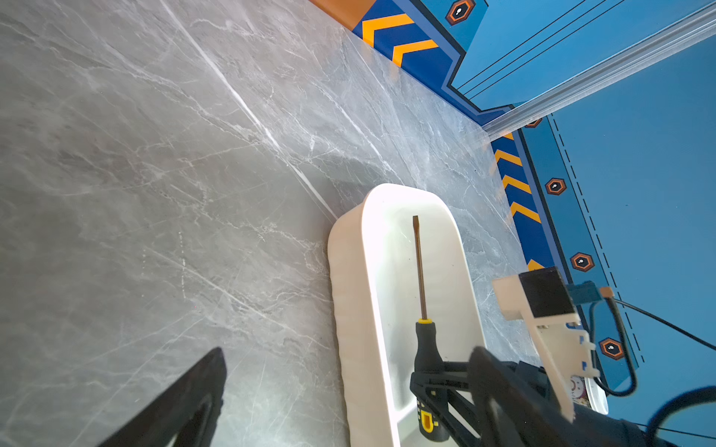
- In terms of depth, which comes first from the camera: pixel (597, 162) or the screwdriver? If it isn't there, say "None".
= screwdriver
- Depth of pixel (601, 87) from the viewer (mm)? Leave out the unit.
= 638
